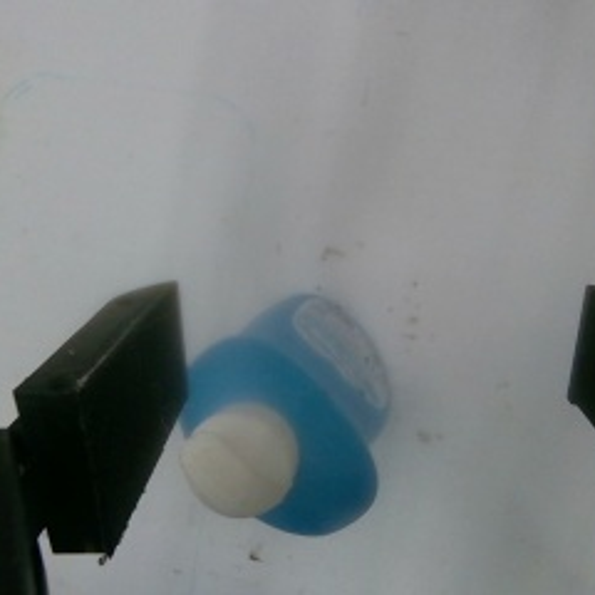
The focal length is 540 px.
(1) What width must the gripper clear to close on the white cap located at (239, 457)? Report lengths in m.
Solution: About 0.032 m.
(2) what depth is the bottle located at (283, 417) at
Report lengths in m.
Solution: About 0.169 m.
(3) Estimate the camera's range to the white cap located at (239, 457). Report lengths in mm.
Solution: About 150 mm.
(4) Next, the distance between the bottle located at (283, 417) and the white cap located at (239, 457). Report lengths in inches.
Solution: About 0.9 in.
